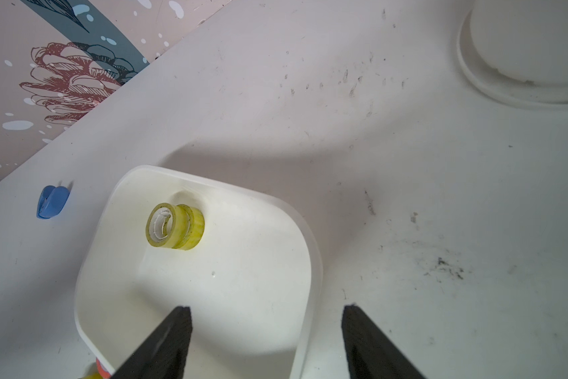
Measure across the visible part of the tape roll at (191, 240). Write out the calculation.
Physical size ≈ 4.6 cm
Edge pixels: (187, 249), (192, 207)
Size in the image = √((192 − 187)² + (249 − 207)²) = 42 px
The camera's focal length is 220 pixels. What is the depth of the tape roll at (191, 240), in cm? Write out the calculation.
Distance = focal length × physical size / size in the image = 220 × 4.6 / 42 = 24.1 cm
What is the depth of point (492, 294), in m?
0.15
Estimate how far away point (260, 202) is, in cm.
17.2
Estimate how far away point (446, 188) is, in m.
0.18
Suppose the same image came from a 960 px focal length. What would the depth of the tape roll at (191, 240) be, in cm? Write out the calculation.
Distance = focal length × physical size / size in the image = 960 × 4.6 / 42 = 105.1 cm
